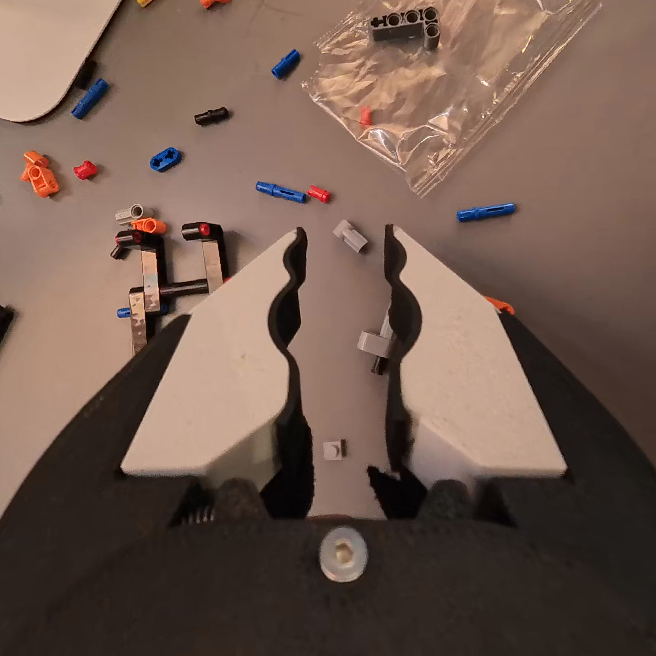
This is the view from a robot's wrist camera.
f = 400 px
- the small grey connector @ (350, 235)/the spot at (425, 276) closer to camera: the spot at (425, 276)
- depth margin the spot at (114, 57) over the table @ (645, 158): 44 mm
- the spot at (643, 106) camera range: 154 mm
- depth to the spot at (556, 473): 64 mm
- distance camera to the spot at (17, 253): 216 mm
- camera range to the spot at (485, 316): 91 mm
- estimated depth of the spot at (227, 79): 188 mm
